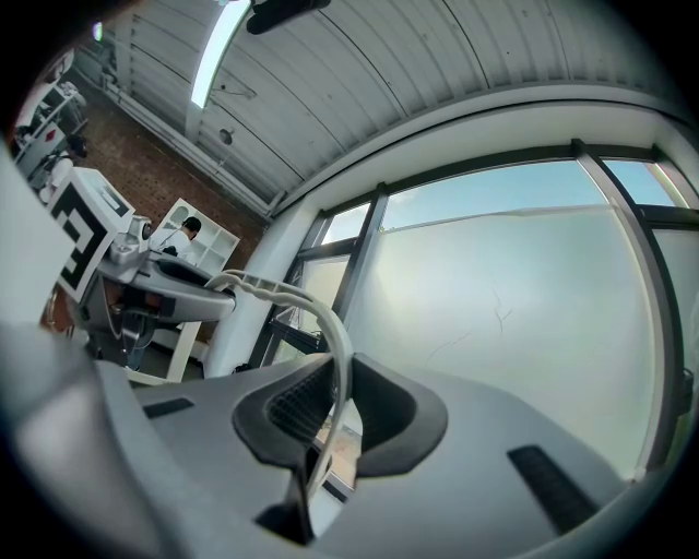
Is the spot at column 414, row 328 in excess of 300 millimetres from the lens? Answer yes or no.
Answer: Yes
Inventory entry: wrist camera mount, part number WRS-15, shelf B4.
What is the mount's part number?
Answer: The mount's part number is WRS-15.
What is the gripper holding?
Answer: A pale, curved strip or cable
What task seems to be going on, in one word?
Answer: Manipulation
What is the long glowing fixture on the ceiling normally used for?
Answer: Lighting the room
